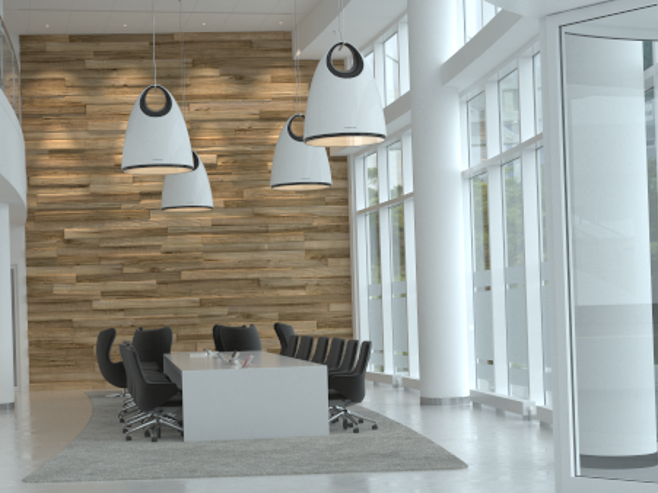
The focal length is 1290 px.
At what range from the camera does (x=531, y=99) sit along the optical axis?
15.3 m

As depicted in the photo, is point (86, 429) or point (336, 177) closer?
point (86, 429)

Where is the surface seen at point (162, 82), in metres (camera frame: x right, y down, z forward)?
(-3.16, -3.10, 24.54)

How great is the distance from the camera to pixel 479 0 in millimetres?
17751

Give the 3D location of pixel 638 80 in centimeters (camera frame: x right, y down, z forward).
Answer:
(185, -99, 789)

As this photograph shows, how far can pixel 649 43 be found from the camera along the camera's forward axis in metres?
7.84

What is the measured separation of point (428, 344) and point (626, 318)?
9603 mm

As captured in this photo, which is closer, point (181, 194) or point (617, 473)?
point (617, 473)

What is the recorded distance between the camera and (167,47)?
80.8 ft

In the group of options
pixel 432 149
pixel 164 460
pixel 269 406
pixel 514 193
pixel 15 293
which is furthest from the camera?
pixel 15 293

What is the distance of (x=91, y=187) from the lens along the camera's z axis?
24284mm

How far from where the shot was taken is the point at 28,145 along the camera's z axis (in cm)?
2418

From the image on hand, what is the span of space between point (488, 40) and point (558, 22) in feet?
23.0

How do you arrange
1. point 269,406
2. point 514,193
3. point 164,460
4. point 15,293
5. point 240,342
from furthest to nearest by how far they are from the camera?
point 15,293 → point 240,342 → point 514,193 → point 269,406 → point 164,460

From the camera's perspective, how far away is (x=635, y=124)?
25.9 feet

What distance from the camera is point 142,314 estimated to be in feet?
79.7

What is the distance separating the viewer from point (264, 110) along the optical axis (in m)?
24.8

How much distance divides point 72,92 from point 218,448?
13476mm

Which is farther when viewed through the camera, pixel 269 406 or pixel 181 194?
pixel 181 194

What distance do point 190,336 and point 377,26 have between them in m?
6.74

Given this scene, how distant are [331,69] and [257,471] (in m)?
4.83

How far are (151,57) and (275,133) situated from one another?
9.03 ft

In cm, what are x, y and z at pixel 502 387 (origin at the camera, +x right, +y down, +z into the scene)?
(223, 182, 1671)
